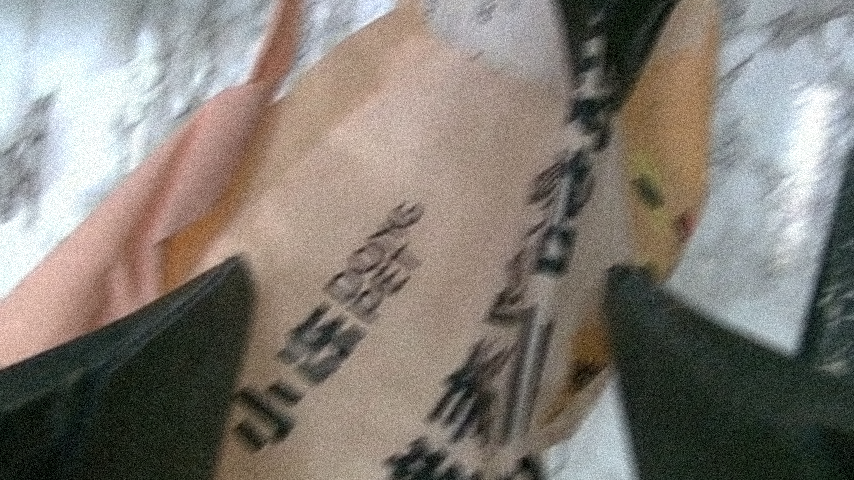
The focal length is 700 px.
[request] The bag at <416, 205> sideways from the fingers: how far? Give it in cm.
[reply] left 0.3 centimetres
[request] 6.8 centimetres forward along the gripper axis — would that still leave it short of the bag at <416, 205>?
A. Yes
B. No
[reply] B.
